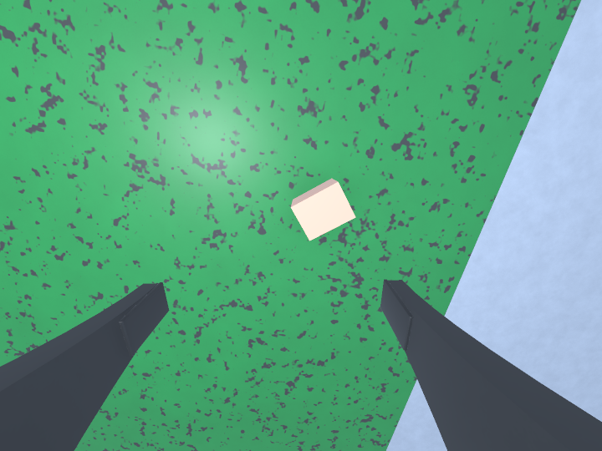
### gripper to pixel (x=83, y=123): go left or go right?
left

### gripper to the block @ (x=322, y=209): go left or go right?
right

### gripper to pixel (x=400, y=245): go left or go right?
right

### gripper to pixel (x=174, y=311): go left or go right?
left

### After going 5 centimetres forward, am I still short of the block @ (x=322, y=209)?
yes

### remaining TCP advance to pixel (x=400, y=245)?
11.2 centimetres

